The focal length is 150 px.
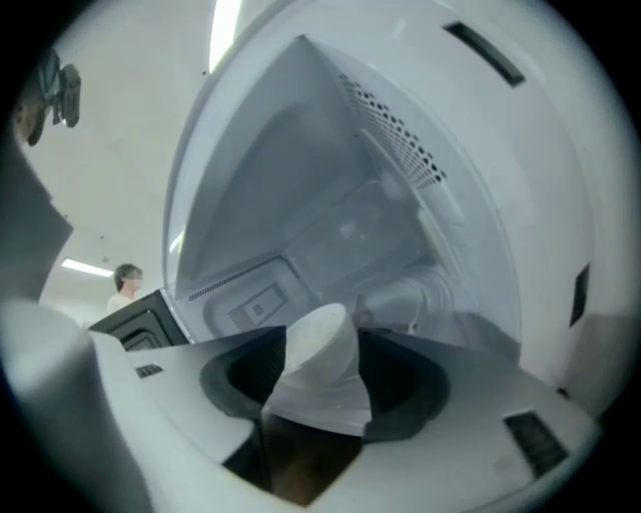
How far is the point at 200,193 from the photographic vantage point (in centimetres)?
6.4

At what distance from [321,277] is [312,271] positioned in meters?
0.024

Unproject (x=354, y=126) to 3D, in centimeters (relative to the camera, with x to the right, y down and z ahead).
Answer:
(2.2, -8.4, 8.2)

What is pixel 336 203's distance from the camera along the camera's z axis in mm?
284

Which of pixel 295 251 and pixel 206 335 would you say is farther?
pixel 295 251

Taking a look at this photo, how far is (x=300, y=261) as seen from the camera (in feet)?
1.216

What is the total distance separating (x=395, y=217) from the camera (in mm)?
254

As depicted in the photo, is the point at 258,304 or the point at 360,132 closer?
the point at 360,132

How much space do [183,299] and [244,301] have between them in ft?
0.376

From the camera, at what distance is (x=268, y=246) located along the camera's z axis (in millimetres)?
277

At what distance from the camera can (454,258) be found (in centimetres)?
7.5

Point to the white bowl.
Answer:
(323, 351)

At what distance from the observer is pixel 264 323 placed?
272 mm

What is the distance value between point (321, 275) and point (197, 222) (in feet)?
0.984

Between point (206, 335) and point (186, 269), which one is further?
point (206, 335)

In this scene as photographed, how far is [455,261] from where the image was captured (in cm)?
7.5

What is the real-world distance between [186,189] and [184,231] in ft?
0.098

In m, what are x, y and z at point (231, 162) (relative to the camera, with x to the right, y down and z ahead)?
(-0.043, -0.044, 0.061)
